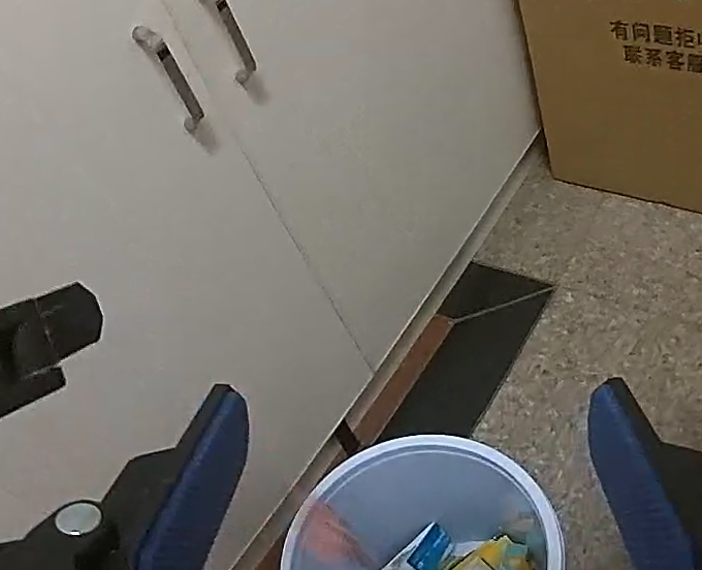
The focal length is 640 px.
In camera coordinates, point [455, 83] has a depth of 0.812 meters.
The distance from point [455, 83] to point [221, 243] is 0.410 meters.
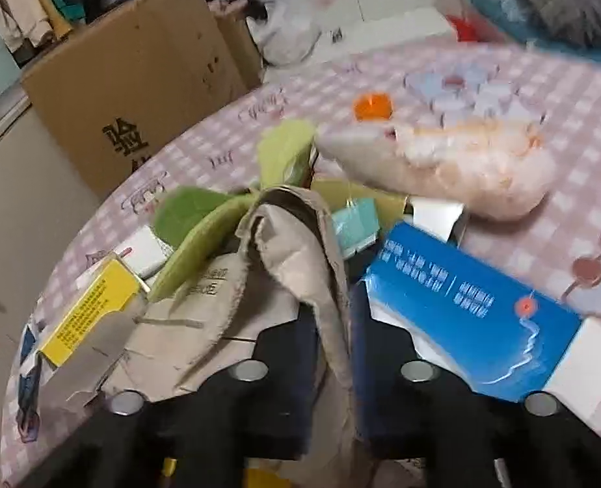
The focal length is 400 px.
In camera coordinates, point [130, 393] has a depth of 0.075 meters.
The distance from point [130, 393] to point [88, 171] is 1.076 meters.
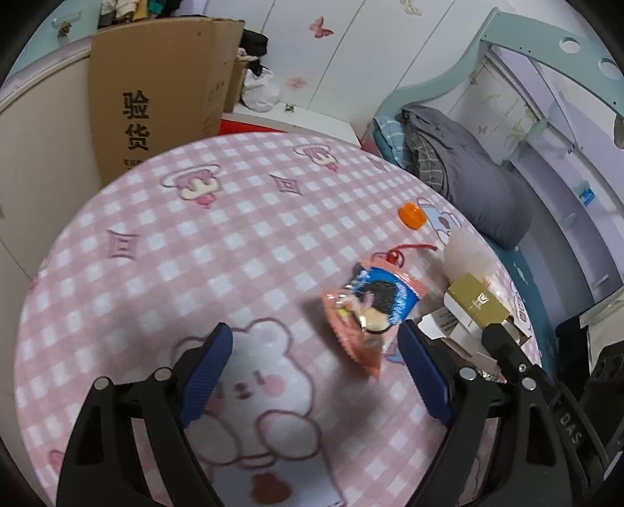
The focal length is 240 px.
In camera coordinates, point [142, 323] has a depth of 0.101 meters.
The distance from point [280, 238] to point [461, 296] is 0.136 meters.
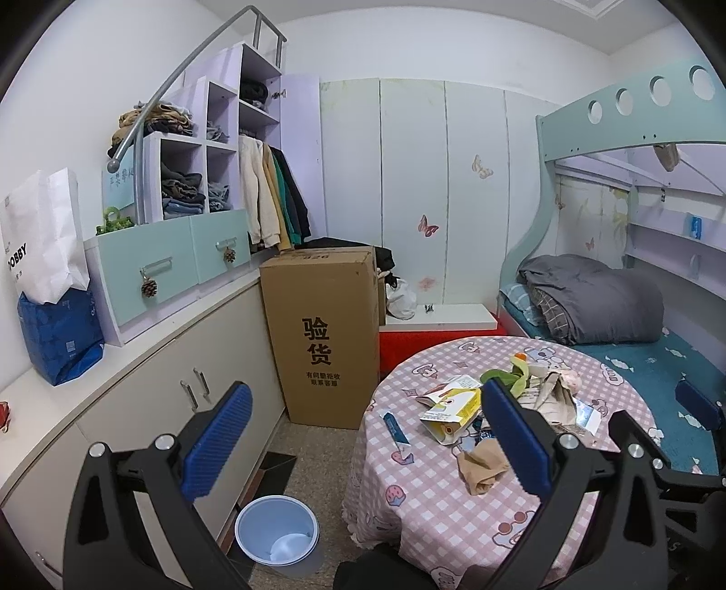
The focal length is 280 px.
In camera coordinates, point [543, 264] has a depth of 1.397 meters.
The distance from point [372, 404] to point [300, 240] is 1.002 meters.
